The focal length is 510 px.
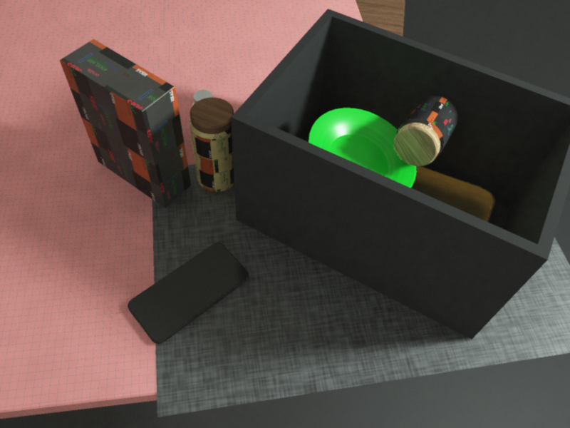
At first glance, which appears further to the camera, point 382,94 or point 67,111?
point 67,111

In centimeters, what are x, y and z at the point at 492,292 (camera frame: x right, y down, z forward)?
(24.5, 9.3, 60.4)

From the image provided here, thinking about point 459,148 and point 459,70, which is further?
point 459,148

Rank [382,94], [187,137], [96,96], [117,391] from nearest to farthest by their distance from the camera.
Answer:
[117,391], [96,96], [382,94], [187,137]

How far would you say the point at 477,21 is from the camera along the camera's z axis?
8.267ft

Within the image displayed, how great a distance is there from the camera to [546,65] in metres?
2.349

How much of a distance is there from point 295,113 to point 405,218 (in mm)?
279

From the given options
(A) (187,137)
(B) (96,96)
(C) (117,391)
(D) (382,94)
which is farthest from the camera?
(A) (187,137)

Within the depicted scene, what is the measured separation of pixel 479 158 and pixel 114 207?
0.569 meters

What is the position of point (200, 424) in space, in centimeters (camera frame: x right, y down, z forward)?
(-23.0, 57.4, 139.6)

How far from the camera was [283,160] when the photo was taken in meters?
0.621

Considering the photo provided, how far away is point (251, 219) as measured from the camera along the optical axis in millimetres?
768

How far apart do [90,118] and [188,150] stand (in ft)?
0.580

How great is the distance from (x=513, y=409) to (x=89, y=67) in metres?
1.418

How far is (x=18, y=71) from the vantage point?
957 mm

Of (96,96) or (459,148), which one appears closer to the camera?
(96,96)

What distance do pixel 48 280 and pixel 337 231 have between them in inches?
16.14

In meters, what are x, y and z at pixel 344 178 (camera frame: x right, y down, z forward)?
(0.068, -0.041, 0.589)

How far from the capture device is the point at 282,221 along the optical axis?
727 millimetres

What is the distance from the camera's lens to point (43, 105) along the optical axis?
91.1 centimetres

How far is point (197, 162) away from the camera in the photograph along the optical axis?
0.777 m

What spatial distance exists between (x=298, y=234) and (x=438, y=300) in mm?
210

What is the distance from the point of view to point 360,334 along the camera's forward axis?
0.697 metres
